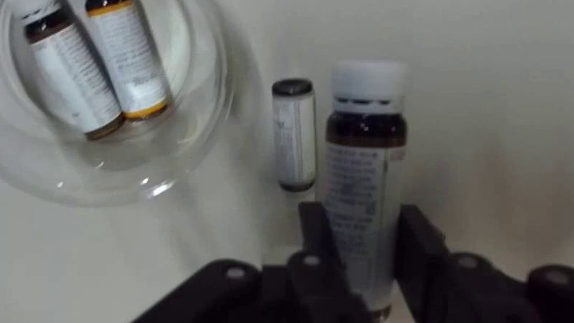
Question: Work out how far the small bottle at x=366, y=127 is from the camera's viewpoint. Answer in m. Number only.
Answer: 0.152

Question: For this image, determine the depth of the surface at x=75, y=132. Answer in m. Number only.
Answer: 0.292

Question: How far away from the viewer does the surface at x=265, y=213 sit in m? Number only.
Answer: 0.348

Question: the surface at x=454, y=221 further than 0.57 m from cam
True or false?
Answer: False

